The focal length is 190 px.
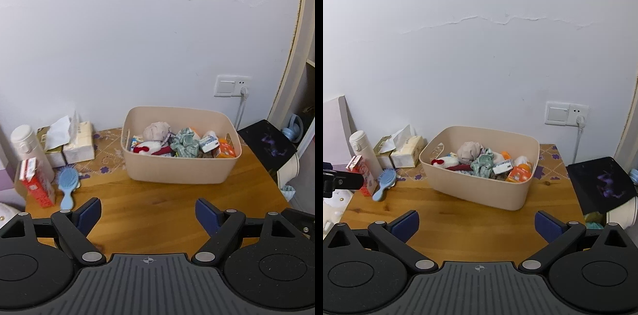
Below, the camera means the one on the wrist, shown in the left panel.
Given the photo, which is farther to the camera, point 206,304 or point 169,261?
point 169,261

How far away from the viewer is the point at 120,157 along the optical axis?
1.698 ft

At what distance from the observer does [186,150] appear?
46.3 cm

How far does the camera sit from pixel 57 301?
36 mm

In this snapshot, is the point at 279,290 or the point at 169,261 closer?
the point at 279,290

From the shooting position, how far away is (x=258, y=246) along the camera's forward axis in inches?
2.42

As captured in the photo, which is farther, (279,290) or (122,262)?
(122,262)

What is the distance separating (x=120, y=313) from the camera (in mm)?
36

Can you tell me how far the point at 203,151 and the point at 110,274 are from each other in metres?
0.45

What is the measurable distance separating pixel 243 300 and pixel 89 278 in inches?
1.86

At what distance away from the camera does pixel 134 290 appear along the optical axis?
1.78 inches

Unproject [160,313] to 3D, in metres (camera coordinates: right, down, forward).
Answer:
(0.001, 0.040, 0.037)

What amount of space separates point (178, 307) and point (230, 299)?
1.5 cm

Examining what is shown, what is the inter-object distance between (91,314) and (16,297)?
0.02 meters

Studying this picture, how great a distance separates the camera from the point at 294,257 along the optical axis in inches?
1.98

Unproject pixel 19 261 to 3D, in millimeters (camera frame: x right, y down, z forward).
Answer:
(-49, 37, 47)

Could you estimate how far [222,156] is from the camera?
0.45m

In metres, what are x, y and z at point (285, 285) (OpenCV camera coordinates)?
(0.041, 0.040, 0.039)

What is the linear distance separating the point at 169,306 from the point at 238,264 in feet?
0.09

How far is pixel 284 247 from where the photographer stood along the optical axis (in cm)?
5.7

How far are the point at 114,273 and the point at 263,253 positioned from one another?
0.05 metres
